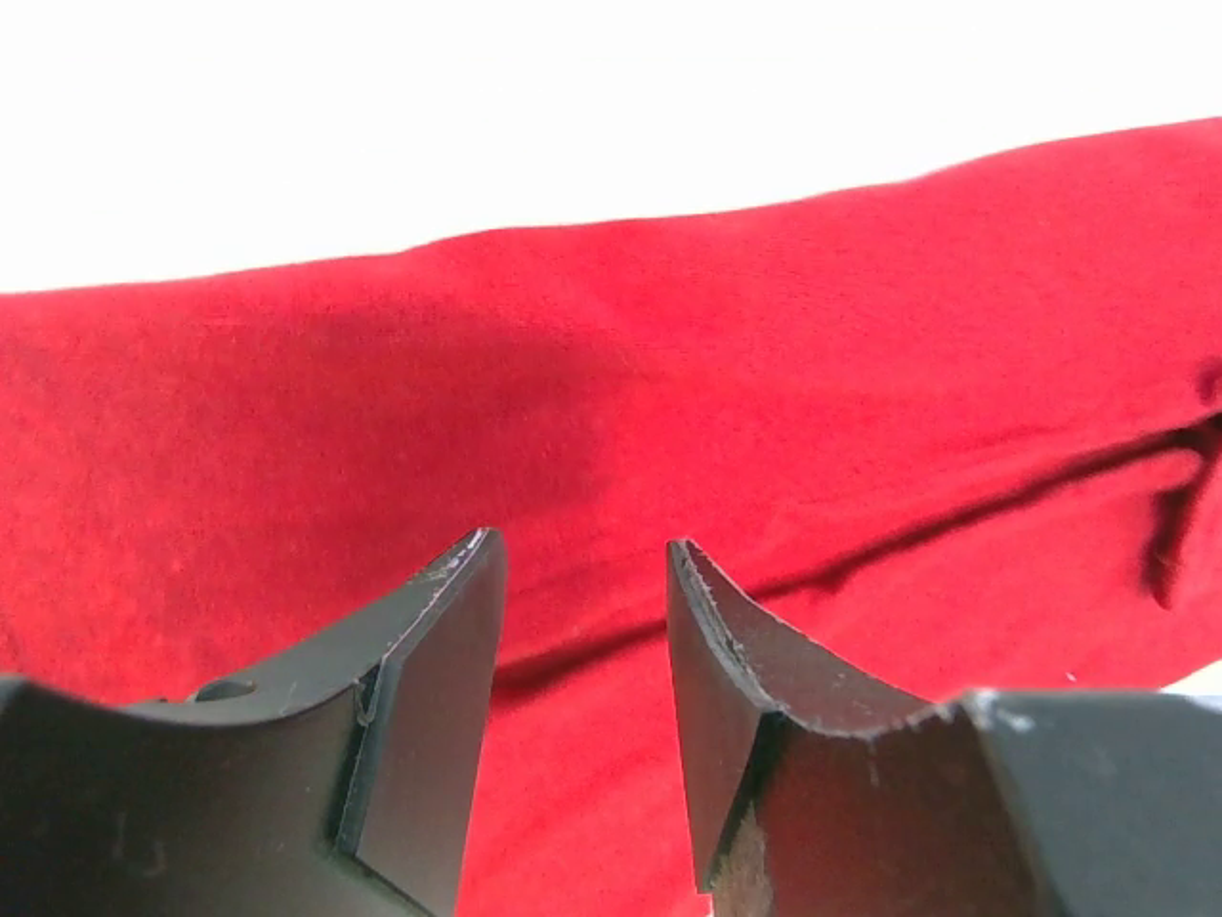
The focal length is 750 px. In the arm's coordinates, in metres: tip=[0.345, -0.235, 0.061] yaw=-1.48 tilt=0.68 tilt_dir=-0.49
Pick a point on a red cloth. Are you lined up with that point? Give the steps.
Red cloth: pixel (669, 363)
Going straight down, the gripper lands at: (533, 500)
Gap right in the picture ≈ 0.032 m
Gap up in the picture ≈ 0.031 m
Picture right, in the arm's axes = (cos(yaw), sin(yaw)) = (cos(-1.48), sin(-1.48)) = (0.091, -0.996)
Picture up, in the arm's axes = (-sin(yaw), cos(yaw)) = (0.996, 0.091)
Move = gap right * picture right + gap up * picture up = 0.032 * (0.091, -0.996) + 0.031 * (0.996, 0.091) = (0.034, -0.029) m
New position = tip + move = (0.345, -0.235) + (0.034, -0.029) = (0.379, -0.264) m
Length of the move = sqrt(0.034^2 + (-0.029)^2) = 0.045 m
Lined up (within 0.02 m)? 0.045 >= 0.02, so no
